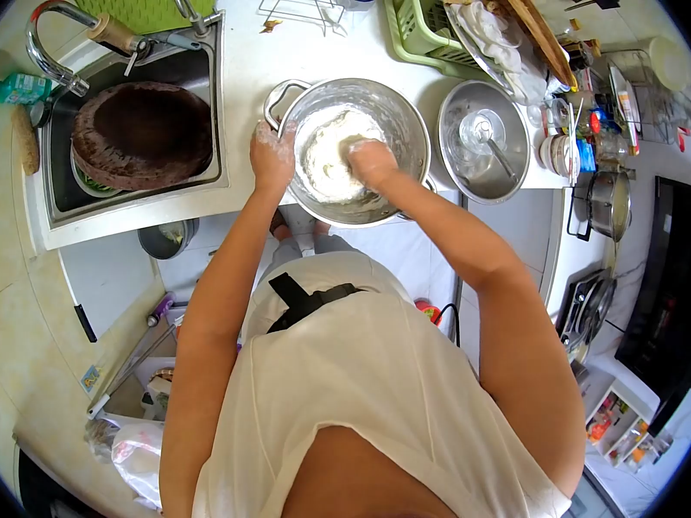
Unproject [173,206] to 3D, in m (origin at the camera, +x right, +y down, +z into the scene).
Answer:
(-0.378, -0.112, 0.486)

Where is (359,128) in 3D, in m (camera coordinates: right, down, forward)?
(0.029, -0.243, 0.456)

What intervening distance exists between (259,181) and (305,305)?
189mm

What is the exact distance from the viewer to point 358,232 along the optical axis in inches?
55.57

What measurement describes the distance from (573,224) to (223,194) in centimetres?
113.6

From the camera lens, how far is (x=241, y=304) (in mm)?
337

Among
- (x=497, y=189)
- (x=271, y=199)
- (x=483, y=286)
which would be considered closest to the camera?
(x=483, y=286)

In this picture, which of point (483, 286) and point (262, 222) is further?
point (262, 222)

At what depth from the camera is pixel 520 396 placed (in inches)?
6.54

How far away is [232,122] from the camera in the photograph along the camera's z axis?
45.2 cm

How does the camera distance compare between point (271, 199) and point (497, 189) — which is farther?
point (497, 189)

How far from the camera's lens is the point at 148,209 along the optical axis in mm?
474

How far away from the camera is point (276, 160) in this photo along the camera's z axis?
0.34 meters

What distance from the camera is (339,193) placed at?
21.00 inches

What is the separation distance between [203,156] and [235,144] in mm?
93

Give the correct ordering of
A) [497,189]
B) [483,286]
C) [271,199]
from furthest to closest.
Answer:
[497,189], [271,199], [483,286]

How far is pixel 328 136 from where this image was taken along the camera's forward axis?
44.7 centimetres

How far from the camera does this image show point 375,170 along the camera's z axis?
0.39 metres

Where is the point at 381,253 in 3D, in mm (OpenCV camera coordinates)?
(198, -29, 1472)

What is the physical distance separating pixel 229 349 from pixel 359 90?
46.8cm

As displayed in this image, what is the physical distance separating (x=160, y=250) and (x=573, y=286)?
6.722 feet

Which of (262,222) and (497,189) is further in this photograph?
(497,189)

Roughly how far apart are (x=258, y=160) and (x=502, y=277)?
357mm
